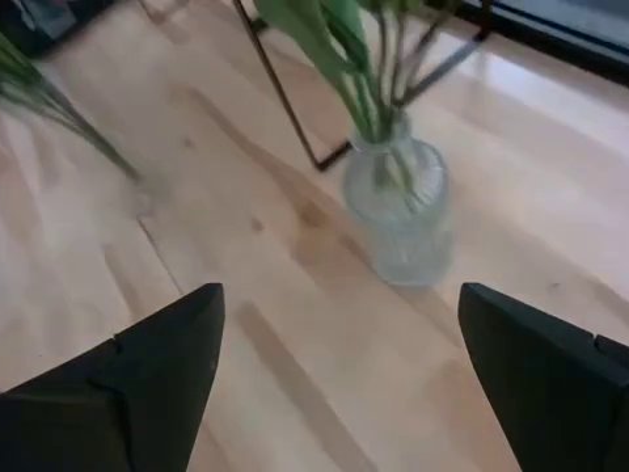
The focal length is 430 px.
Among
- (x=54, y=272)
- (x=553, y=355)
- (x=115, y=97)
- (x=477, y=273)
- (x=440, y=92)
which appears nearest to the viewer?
(x=553, y=355)

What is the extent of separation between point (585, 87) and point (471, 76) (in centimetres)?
8.7

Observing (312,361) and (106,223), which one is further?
(106,223)

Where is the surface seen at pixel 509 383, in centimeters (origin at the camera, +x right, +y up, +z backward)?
(3.9, -2.9, -8.5)

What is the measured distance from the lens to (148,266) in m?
0.373

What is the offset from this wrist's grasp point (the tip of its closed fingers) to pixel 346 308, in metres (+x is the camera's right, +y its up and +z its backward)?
(0.013, -0.033, -0.189)

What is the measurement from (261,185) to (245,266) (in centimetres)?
8.0

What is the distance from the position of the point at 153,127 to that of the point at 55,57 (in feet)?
1.004

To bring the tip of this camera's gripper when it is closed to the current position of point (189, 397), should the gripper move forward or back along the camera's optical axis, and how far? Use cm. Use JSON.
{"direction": "back", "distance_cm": 2.7}

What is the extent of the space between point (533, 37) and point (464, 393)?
294mm

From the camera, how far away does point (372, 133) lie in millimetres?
197

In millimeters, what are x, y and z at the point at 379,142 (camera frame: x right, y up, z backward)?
(30, 44, -198)

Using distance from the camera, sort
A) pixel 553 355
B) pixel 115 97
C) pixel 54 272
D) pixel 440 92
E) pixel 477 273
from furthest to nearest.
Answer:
pixel 115 97
pixel 54 272
pixel 440 92
pixel 477 273
pixel 553 355

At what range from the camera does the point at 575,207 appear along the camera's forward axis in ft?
0.923

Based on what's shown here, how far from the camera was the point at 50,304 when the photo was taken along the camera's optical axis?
38.7 cm

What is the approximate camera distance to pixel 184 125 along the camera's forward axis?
456mm

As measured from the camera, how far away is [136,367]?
0.214ft

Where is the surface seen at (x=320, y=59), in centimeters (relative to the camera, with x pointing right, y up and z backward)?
(0.2, 6.8, -16.3)

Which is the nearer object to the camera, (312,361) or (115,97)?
(312,361)

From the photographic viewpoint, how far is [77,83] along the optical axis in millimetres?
568

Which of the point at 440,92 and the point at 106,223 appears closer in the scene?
the point at 440,92

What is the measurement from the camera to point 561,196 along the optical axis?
0.947ft

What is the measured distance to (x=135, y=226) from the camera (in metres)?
0.403

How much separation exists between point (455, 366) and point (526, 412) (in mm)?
186

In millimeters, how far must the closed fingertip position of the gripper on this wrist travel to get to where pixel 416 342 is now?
178

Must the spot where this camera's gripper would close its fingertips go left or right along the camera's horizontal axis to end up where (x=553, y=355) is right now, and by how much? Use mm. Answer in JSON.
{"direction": "right", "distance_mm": 30}

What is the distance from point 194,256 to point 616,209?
1.024 ft
